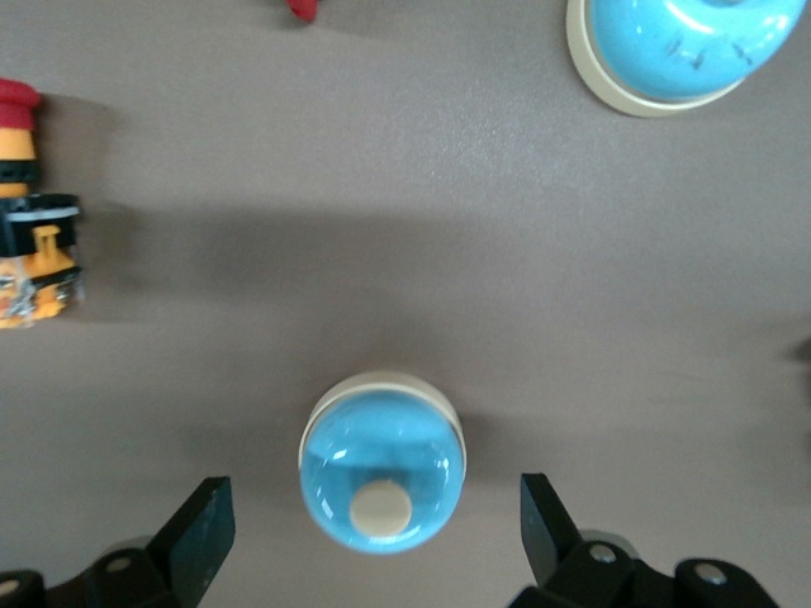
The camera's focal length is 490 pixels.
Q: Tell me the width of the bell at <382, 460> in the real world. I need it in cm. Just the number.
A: 5.9
